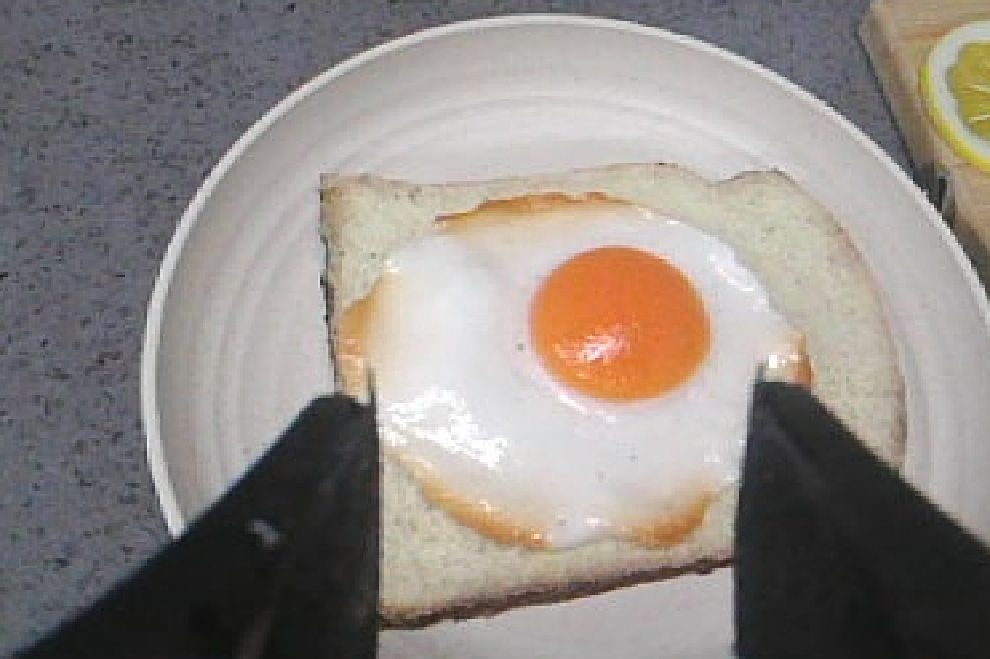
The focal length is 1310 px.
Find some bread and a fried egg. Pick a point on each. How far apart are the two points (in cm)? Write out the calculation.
Bread: at (441, 572), depth ≈ 27.3 cm
Fried egg: at (567, 348), depth ≈ 29.7 cm
Offset across the image ≈ 5.1 cm
Depth offset = 29.7 − 27.3 = 2.4 cm
Distance = √(offset across the image² + depth offset²) = √(5.1² + 2.4²) = 5.6 cm
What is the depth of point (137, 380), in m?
0.306
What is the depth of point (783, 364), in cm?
30.6
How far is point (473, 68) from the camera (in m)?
0.351
